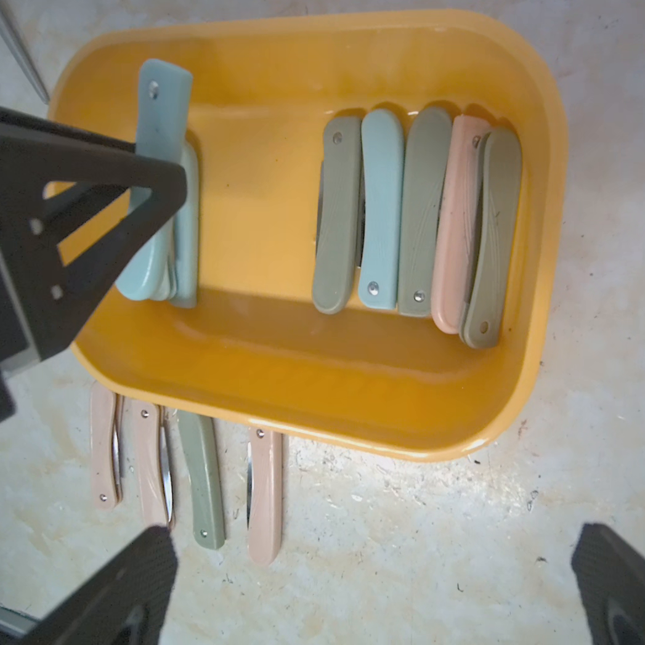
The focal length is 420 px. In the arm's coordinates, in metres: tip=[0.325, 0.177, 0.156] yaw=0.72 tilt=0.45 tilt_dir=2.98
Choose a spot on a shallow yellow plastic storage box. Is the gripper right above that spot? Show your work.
Shallow yellow plastic storage box: pixel (360, 379)
Going straight down, the gripper lands at: (455, 358)
Gap right in the image ≈ -0.051 m
Gap up in the image ≈ -0.013 m
Image right, in the arm's axes = (cos(yaw), sin(yaw)) = (cos(0.72), sin(0.72)) = (0.752, 0.659)
Image up, in the arm's axes = (-sin(yaw), cos(yaw)) = (-0.659, 0.752)
Move = gap right × image right + gap up × image up = -0.051 × (0.752, 0.659) + (-0.013) × (-0.659, 0.752) = (-0.030, -0.043) m
Target = tip + move = (0.325, 0.177) + (-0.030, -0.043) = (0.295, 0.134) m
Length of the move = √((-0.030)² + (-0.043)²) = 0.052 m
Lined up (within 0.02 m)? 0.052 ≥ 0.02, so no
